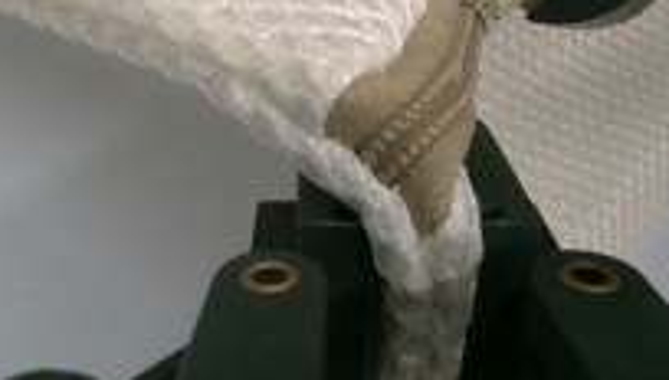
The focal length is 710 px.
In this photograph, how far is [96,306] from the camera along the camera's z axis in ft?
0.361

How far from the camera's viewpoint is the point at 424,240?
0.075 metres

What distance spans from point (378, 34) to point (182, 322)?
6.0cm

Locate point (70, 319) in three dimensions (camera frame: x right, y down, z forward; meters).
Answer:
(-0.040, 0.019, 0.108)

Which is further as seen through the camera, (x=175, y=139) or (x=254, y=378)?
(x=175, y=139)

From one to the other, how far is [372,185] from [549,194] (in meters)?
0.071

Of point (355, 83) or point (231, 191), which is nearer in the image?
point (355, 83)

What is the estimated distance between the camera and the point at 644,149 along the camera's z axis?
15.7 cm

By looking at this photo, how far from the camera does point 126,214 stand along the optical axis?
4.63 inches

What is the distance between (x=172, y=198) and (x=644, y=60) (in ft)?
0.366

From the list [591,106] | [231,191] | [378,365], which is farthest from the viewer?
[591,106]

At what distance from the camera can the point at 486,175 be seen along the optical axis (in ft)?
0.275

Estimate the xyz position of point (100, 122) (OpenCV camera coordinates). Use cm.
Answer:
(-4.1, -1.2, 12.2)

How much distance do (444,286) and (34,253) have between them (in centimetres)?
6.7

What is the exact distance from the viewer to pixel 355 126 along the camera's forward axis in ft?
0.244

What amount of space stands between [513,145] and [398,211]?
65mm

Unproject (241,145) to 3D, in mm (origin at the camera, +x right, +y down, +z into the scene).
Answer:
(-16, -8, 118)

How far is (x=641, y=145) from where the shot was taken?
15.7 centimetres

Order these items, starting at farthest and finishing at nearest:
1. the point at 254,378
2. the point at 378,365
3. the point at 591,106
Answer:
the point at 591,106 > the point at 378,365 > the point at 254,378

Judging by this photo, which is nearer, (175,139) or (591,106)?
(175,139)

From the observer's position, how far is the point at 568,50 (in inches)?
5.83

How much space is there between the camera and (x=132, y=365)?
0.355 ft

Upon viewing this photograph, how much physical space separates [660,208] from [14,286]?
0.448 feet
